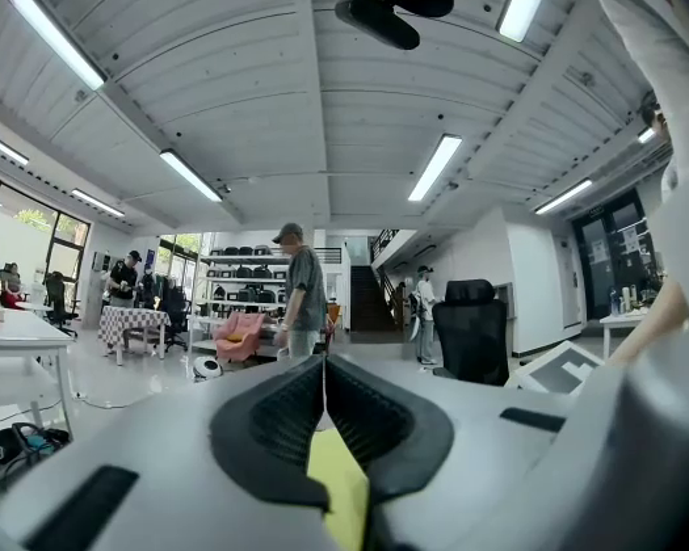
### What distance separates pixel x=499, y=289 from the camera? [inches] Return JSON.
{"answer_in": 129.3}

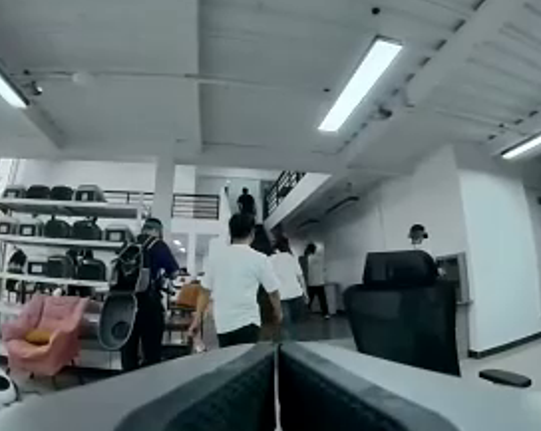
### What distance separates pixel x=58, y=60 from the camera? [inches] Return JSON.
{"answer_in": 84.6}

